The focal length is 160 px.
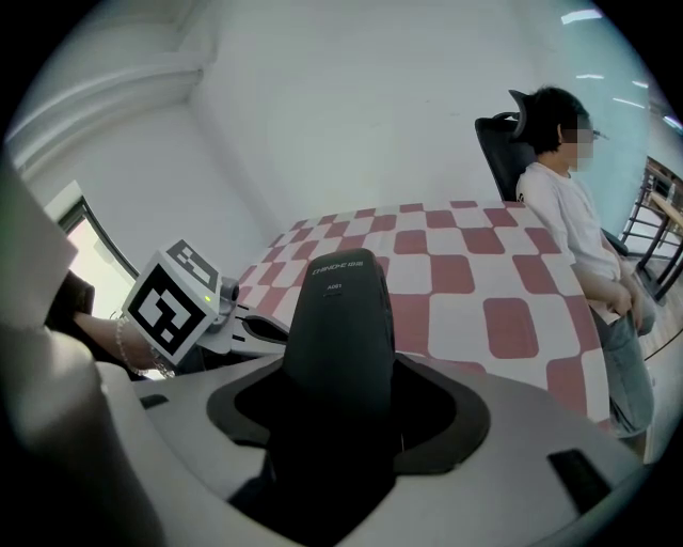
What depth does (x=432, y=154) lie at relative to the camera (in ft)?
2.18

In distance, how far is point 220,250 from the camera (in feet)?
3.69

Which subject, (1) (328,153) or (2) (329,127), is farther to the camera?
(1) (328,153)

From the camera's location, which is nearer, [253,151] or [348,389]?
[348,389]

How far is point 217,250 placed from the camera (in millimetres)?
1098

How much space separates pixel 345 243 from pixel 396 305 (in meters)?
0.22

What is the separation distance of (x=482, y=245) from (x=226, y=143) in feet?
5.38

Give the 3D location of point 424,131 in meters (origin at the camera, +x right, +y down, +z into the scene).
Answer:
(0.401, -0.709, 0.600)

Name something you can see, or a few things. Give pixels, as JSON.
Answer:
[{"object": "seated person", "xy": [567, 214]}]

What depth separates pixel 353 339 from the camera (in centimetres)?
7.8

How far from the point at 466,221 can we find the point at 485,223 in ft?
0.13

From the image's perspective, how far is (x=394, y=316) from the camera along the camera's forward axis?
21.4 centimetres

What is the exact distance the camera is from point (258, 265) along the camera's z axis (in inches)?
18.97

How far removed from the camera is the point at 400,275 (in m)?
0.26

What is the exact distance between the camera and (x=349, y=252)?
4.65 inches

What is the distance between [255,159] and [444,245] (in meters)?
1.34

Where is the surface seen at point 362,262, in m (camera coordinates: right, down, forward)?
(0.013, -0.008, 0.111)

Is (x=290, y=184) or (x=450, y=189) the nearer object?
(x=450, y=189)
